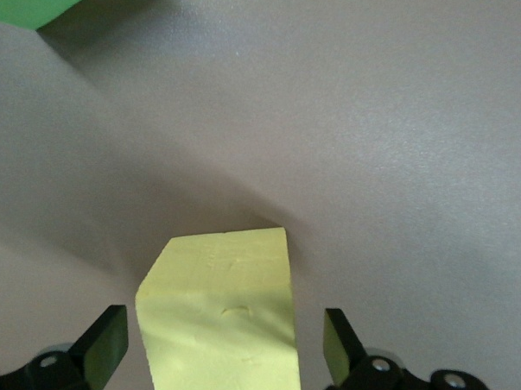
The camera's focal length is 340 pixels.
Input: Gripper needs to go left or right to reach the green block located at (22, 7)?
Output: Left
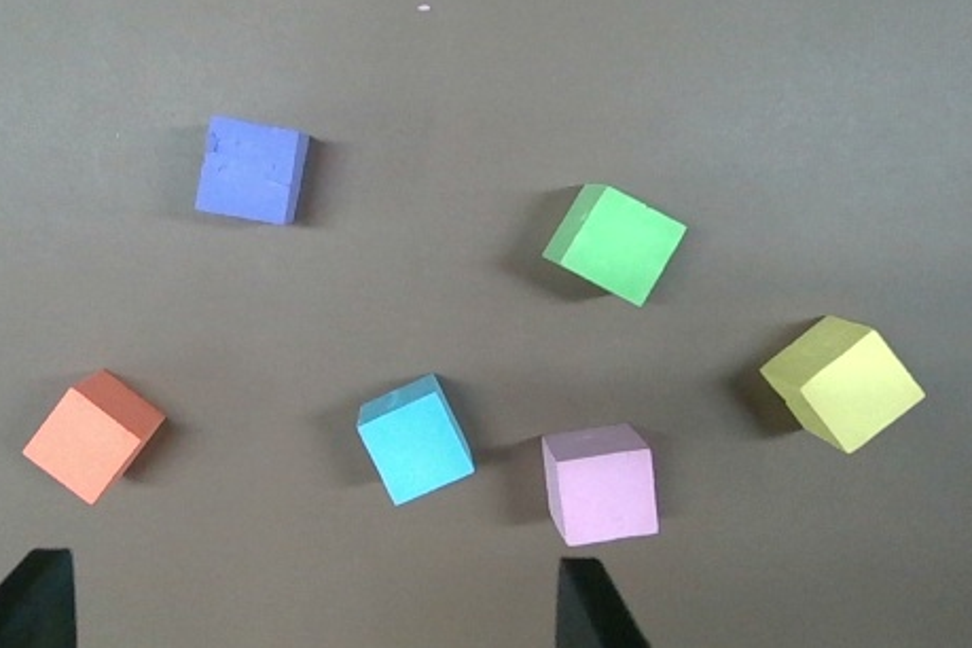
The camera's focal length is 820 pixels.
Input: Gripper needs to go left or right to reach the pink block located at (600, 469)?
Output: Right
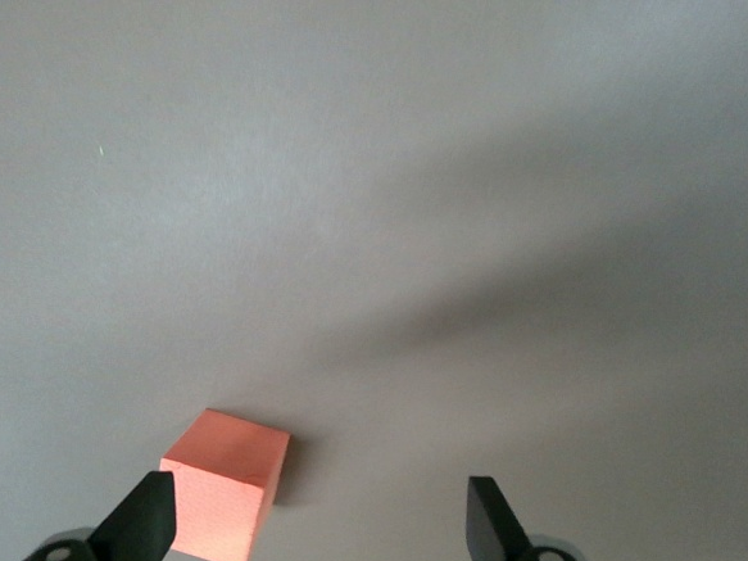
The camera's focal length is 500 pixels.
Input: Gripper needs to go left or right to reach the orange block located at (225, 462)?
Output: Left
